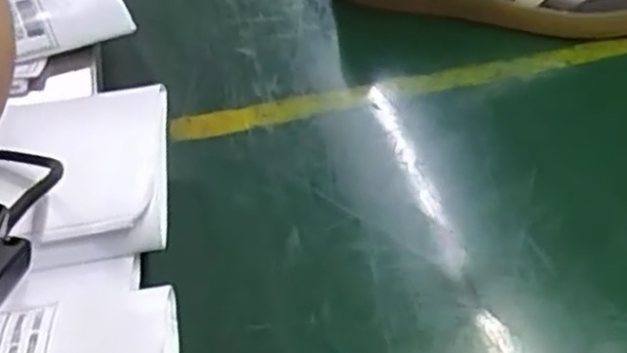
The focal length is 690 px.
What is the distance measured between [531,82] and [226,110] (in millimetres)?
203

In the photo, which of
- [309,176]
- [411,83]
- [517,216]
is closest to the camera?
[517,216]

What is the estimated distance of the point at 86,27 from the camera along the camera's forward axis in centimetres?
46.6

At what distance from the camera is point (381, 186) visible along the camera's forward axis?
0.400m

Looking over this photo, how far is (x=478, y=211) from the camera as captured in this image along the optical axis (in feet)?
1.258

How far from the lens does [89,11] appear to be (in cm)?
47.7

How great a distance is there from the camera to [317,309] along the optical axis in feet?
1.141

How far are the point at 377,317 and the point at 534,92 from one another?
0.202m

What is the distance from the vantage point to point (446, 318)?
33.9 centimetres

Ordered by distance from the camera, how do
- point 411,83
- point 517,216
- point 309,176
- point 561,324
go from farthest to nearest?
point 411,83 > point 309,176 > point 517,216 > point 561,324

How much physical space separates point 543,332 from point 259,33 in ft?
1.005

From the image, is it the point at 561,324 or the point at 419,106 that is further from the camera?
the point at 419,106

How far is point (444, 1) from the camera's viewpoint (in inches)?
20.14

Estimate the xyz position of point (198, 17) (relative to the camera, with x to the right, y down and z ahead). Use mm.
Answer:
(-85, -121, 549)

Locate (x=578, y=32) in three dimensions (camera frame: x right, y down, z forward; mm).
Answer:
(196, -107, 487)

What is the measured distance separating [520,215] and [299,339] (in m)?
0.138

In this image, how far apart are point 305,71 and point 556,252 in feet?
0.718

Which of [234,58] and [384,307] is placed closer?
[384,307]

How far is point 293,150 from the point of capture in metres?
0.434

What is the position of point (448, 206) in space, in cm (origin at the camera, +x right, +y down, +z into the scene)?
(7.6, 1.7, 38.8)

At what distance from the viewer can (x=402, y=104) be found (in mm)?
457

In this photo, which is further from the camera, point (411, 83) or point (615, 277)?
point (411, 83)

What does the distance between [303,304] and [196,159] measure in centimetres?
13.0
